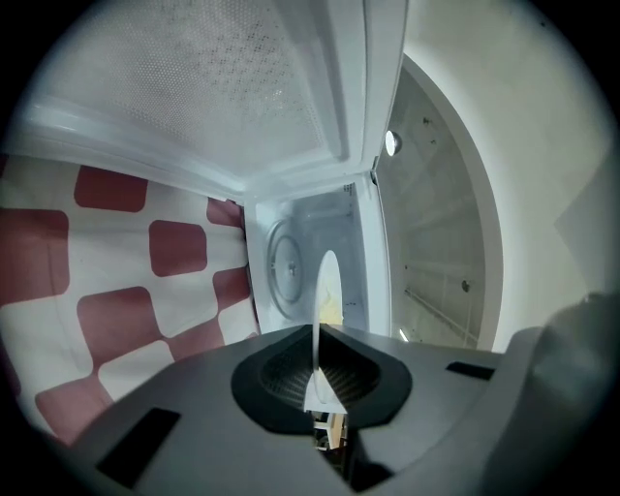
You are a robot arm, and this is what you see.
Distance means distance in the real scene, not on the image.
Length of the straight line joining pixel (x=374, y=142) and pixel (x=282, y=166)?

The actual distance between pixel (x=374, y=142) and pixel (x=282, y=166) is close to 11.3 cm.

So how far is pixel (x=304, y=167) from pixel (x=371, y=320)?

The estimated distance from pixel (x=371, y=320) to pixel (x=304, y=167) is 24.3 cm.

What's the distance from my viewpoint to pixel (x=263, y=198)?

The distance from the camera to pixel (x=263, y=198) comes out to 23.9 cm.

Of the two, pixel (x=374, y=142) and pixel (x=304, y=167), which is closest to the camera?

Depth-wise, of pixel (x=374, y=142) and pixel (x=304, y=167), the nearer is pixel (x=374, y=142).

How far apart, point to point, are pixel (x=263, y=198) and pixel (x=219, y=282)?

The real-world distance between pixel (x=263, y=198) and pixel (x=219, y=282) is approximately 15.9 cm.

